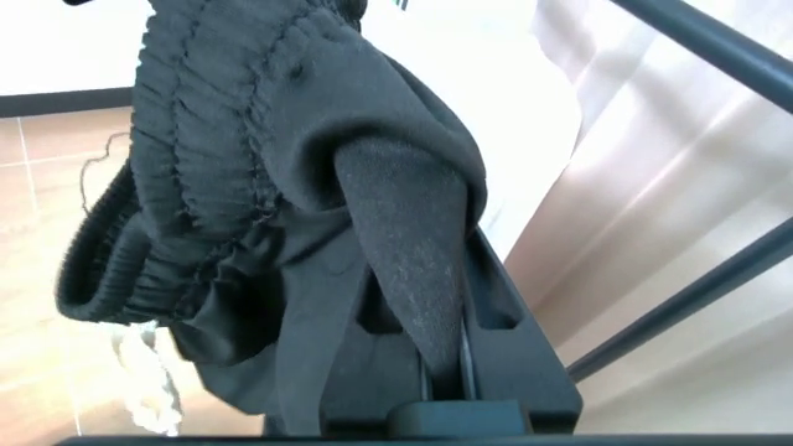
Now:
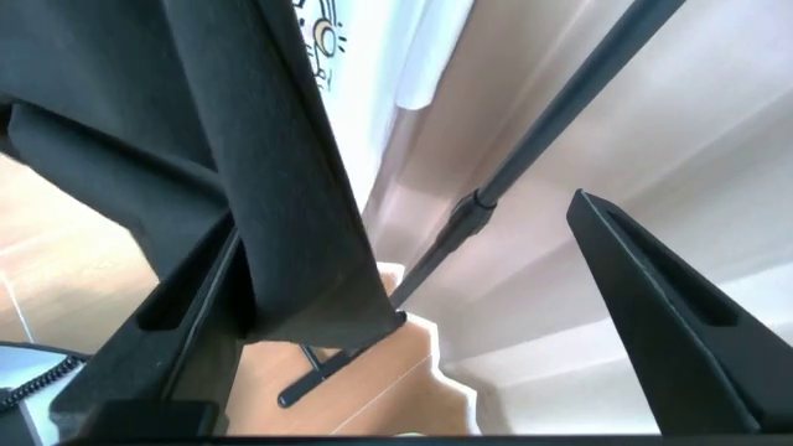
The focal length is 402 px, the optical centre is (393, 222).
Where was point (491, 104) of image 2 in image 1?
[534, 283]
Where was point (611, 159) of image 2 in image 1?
[644, 350]
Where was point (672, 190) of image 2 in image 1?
[698, 383]
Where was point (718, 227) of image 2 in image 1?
[743, 424]
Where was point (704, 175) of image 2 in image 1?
[724, 377]
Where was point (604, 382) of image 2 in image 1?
out of view
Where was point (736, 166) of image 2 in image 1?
[750, 376]
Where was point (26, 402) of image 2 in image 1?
out of view
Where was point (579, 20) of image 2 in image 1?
[611, 240]
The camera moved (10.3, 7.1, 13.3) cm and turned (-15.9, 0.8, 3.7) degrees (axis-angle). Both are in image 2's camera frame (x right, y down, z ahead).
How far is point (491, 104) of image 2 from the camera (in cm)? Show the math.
Match in image 1: (534, 283)
Lens distortion: small
Corrected for the turn = (534, 283) rotated by (15.9, -0.8, -3.7) degrees = (528, 162)
Disparity in y = 162 - 104 = 58 px
Pixels from centre = 162 - 222 = -60 px
Depth = (focal length * move down - pixels from centre * move ahead) / disparity = (402 * 7.1 - (-60) * 13.3) / 58 = (2854.2 - (-798)) / 58 = 3652.2 / 58 = 63.0 cm
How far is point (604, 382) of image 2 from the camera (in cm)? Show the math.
Match in image 1: out of view, so can't triangulate
Estimated depth ≈ 62.1 cm
